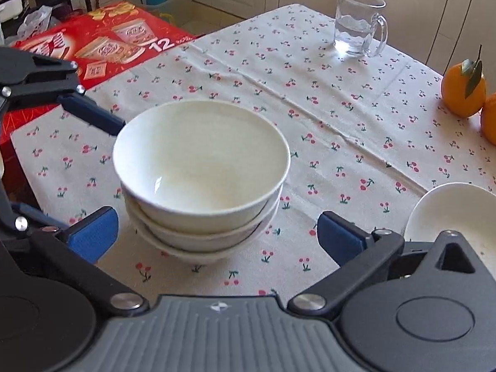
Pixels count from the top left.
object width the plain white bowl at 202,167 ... 4.2 inches.
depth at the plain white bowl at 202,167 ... 9.0 inches.
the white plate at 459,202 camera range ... 9.0 inches.
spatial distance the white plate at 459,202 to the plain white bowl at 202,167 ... 9.7 inches.
